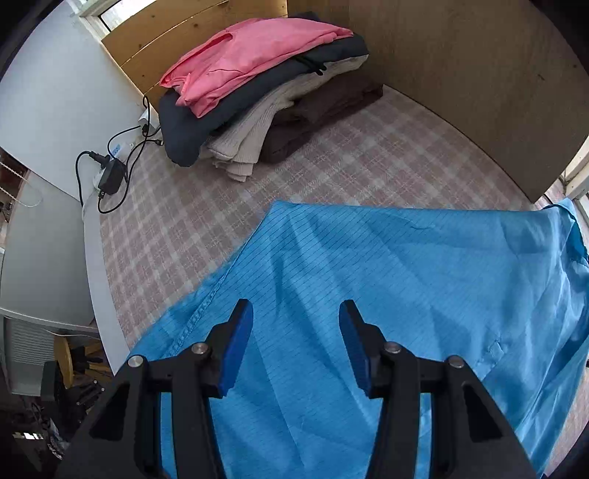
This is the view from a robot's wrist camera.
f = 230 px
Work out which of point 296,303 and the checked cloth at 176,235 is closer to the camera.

Point 296,303

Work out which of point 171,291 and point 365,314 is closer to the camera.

Point 365,314

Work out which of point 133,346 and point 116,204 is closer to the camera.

Point 133,346

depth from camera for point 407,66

About 8.8 in

